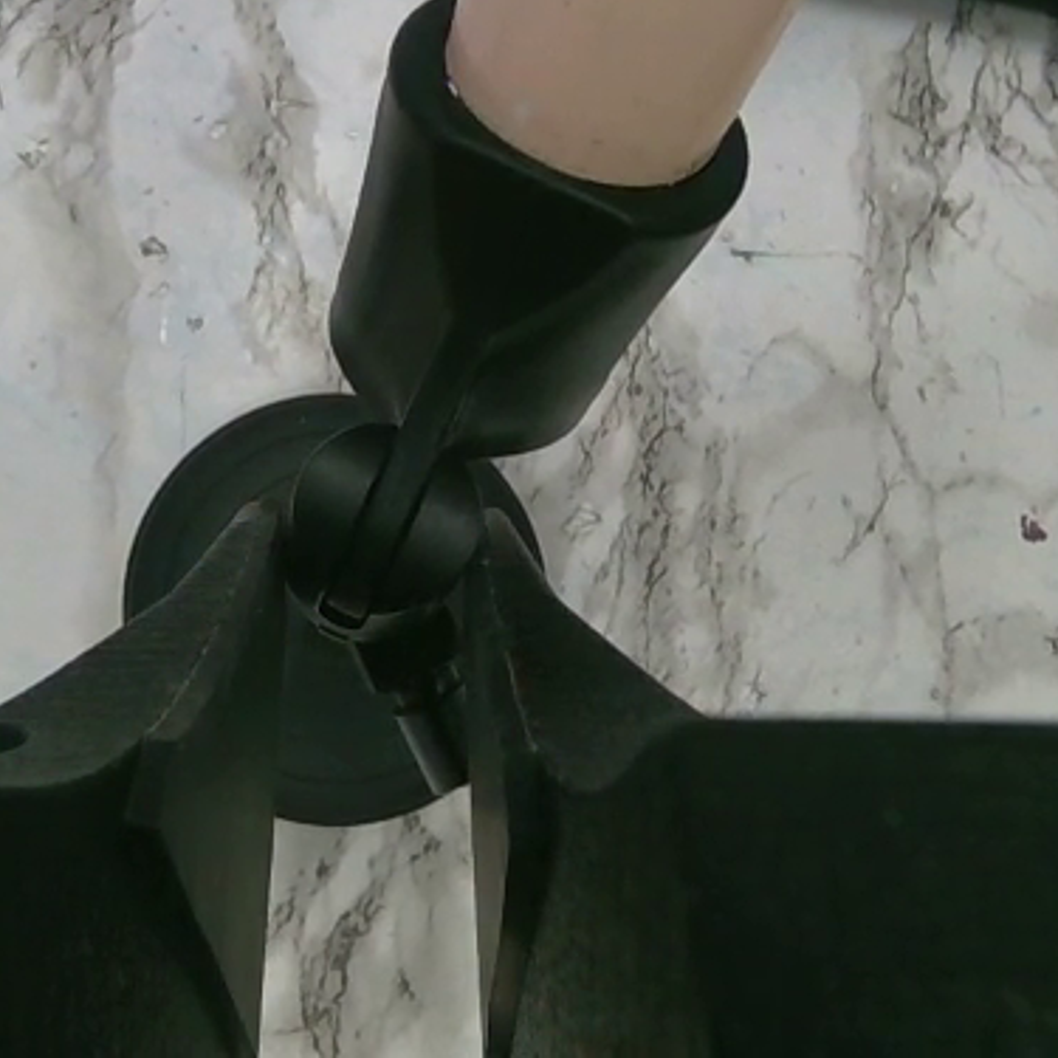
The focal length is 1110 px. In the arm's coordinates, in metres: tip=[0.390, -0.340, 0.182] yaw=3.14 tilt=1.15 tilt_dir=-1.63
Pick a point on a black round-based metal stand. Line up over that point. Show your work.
Black round-based metal stand: pixel (348, 774)
Where the gripper would land: (379, 534)
Gap right in the picture: about 0.004 m
Gap up in the picture: about -0.039 m
Picture right, in the arm's axes = (cos(yaw), sin(yaw)) = (cos(3.14), sin(3.14)) = (-1.000, 0.002)
Picture up, in the arm's axes = (-sin(yaw), cos(yaw)) = (-0.002, -1.000)
Move = gap right * picture right + gap up * picture up = 0.004 * (-1.000, 0.002) + (-0.039) * (-0.002, -1.000) = (-0.004, 0.039) m
Target = tip + move = (0.390, -0.340) + (-0.004, 0.039) = (0.386, -0.301) m
Length of the move = sqrt((-0.004)^2 + 0.039^2) = 0.039 m
Lined up before the move (within 0.02 m)? 0.039 >= 0.02, so no
